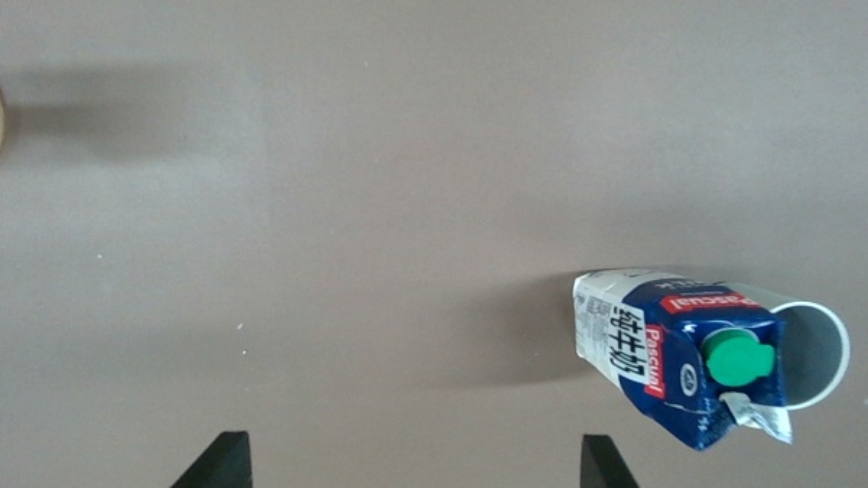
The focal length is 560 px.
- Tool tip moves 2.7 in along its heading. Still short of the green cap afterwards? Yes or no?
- yes
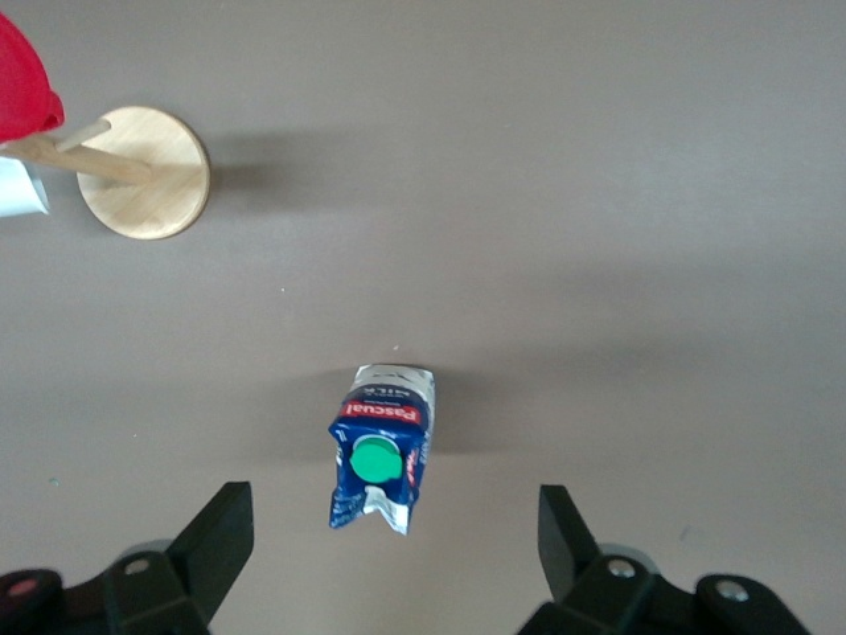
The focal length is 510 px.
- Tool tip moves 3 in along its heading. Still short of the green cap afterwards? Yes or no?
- yes
